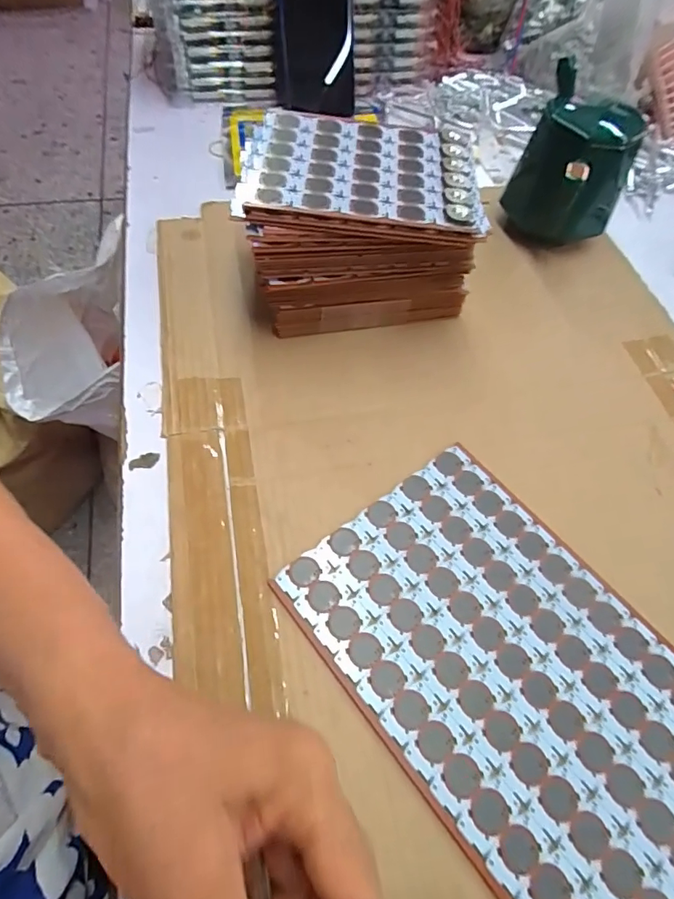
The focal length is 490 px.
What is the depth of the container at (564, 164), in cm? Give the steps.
Opposite edges: (575, 68), (508, 228)
Physical span ~ 15.1 cm
Span in pixels = sqrt((575 - 508)**2 + (228 - 68)**2) = 173 px
Depth = focal length * physical span / span in pixels = 490 * 15.1 / 173 = 42.8 cm
